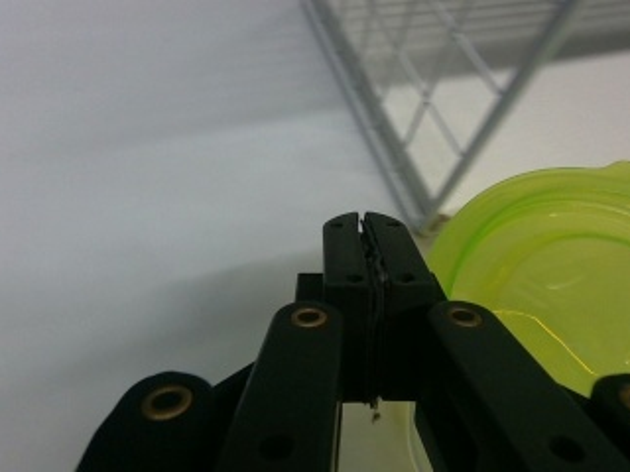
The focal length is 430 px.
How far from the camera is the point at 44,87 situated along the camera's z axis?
0.188 meters

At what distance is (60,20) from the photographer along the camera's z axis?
20.9cm

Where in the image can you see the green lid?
(595,286)

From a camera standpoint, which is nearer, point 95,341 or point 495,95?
point 95,341

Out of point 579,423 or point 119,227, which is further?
point 119,227

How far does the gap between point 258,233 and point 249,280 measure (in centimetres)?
2.0

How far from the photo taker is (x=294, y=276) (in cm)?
15.8

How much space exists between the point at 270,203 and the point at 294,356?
4.47 inches

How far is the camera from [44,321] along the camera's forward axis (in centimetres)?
14.0

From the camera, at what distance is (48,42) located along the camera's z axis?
201 millimetres

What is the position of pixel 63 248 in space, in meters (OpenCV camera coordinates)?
(-0.089, 0.005, 0.153)

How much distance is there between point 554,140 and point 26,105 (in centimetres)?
23.0

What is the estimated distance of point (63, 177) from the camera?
0.167 metres

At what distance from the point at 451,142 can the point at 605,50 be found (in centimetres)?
12.7

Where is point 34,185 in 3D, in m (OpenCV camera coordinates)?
(-0.107, -0.019, 0.164)

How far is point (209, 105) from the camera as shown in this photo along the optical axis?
7.60 inches

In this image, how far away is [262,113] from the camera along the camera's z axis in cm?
19.4
